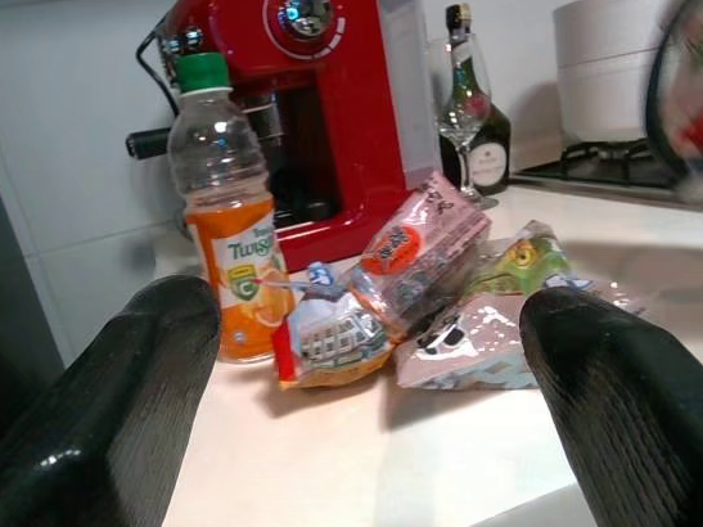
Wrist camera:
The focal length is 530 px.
Question: Looking at this photo, is the red coffee machine near x=332, y=84 or the spot at pixel x=575, y=115 farther from where the picture was taken?
A. the spot at pixel x=575, y=115
B. the red coffee machine near x=332, y=84
Answer: A

Question: How far back from the lens is the snack packet near x=375, y=283?
A. 25.3 cm
B. 53.4 cm
Answer: A

Question: How much more remote from the camera is the spot at pixel x=328, y=205 than the orange juice bottle near x=228, y=262?
A. 6.5 cm
B. 38.7 cm
C. 21.4 cm
D. 11.8 cm
Answer: C

